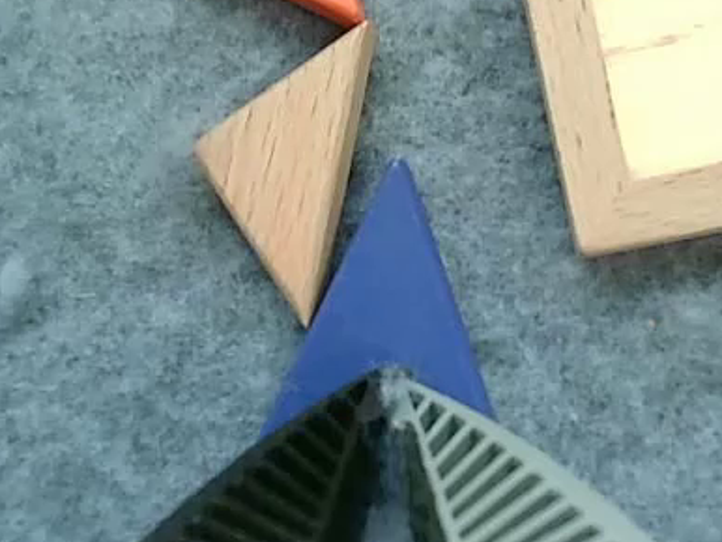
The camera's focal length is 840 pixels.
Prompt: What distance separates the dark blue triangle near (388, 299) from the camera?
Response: about 0.128 m

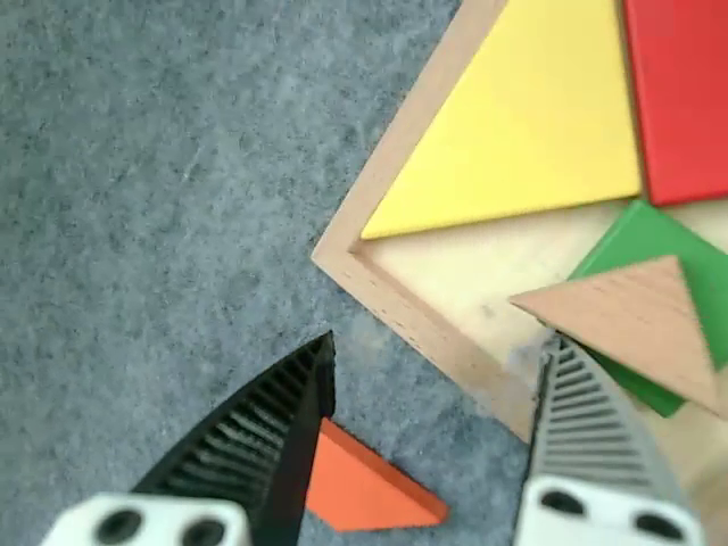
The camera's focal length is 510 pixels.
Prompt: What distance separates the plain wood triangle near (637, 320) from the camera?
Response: about 0.105 m

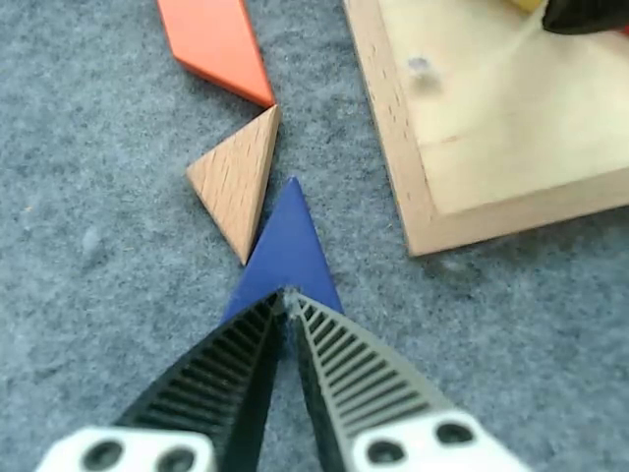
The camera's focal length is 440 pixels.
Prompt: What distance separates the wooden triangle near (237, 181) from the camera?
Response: about 0.131 m

